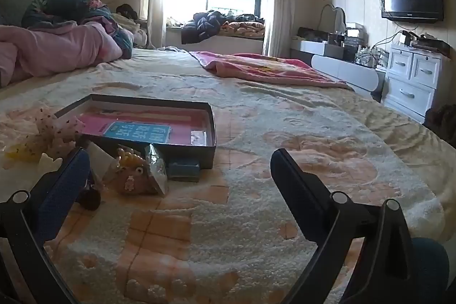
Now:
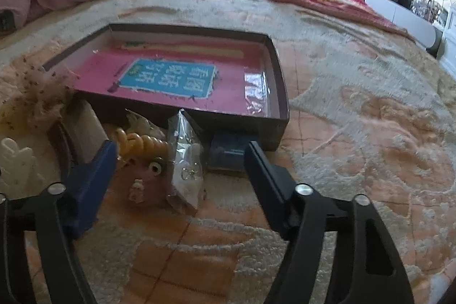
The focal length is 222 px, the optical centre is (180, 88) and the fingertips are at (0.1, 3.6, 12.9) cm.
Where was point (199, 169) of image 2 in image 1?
[164, 171]
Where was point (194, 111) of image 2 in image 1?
[159, 144]
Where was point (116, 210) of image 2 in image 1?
[116, 197]
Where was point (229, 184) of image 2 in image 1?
[181, 184]
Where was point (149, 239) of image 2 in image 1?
[138, 209]
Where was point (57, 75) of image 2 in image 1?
[69, 122]
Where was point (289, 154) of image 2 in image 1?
[220, 169]
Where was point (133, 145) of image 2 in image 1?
[127, 158]
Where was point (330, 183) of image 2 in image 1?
[248, 181]
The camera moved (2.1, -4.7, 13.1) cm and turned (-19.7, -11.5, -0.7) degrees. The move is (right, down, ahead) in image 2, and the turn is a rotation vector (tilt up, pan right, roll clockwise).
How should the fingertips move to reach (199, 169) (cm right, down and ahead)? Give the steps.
Same point in image 1: (164, 171)
Lens distortion: small
Without the rotation = (164, 171) rotated by (19.7, 11.5, 0.7) degrees = (208, 91)
Parallax in y = 91 - 169 = -78 px
Pixels from centre = 91 - 88 = 3 px
Depth = (focal length · move down - pixels from centre · move ahead) / parallax = (222 · (-4.7) - 3 · 13.1) / (-78) = (-1043.4 - 39.3) / (-78) = -1082.7 / (-78) = 13.9 cm
Right of the camera ≈ 1.3 cm
Down from the camera ≈ 5.2 cm
From the fingertips = (right, down, depth) - fingertips = (1.3, 5.2, 13.9) - (0.1, 3.6, 12.9) = (1.2, 1.6, 1.0) cm
Would the fingertips close on that exact spot? maybe
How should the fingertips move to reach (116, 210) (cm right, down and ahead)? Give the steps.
Same point in image 1: (116, 197)
Lens distortion: large, but it mostly cancels out here
Without the rotation = (116, 197) rotated by (19.7, 11.5, 0.7) degrees = (166, 110)
Parallax in y = 110 - 210 = -100 px
Pixels from centre = 110 - 88 = 22 px
Depth = (focal length · move down - pixels from centre · move ahead) / parallax = (222 · (-4.7) - 22 · 13.1) / (-100) = (-1043.4 - 288.2) / (-100) = -1331.6 / (-100) = 13.3 cm
Right of the camera ≈ -4.4 cm
Down from the camera ≈ 8.5 cm
From the fingertips = (right, down, depth) - fingertips = (-4.4, 8.5, 13.3) - (0.1, 3.6, 12.9) = (-4.5, 4.9, 0.4) cm
Would the fingertips close on that exact spot? no
